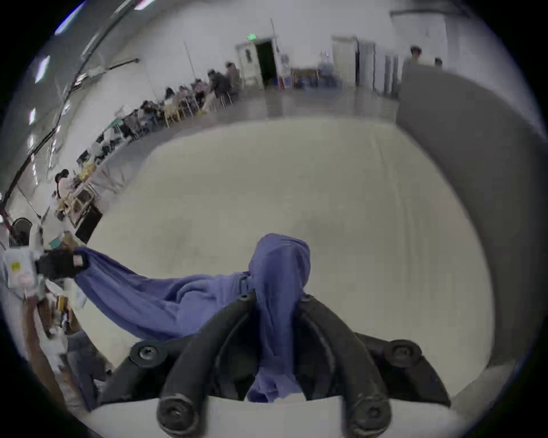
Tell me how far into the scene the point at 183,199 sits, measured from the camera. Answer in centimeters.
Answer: roughly 60.6 cm
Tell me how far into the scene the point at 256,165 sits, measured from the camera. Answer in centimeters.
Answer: roughly 67.4 cm
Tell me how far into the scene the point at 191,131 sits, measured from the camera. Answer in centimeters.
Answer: roughly 298.4 cm
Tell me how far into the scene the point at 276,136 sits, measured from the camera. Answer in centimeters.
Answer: roughly 84.3 cm
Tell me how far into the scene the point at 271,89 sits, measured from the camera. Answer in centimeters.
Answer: roughly 513.7 cm
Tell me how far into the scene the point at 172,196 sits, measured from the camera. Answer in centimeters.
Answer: roughly 63.4 cm
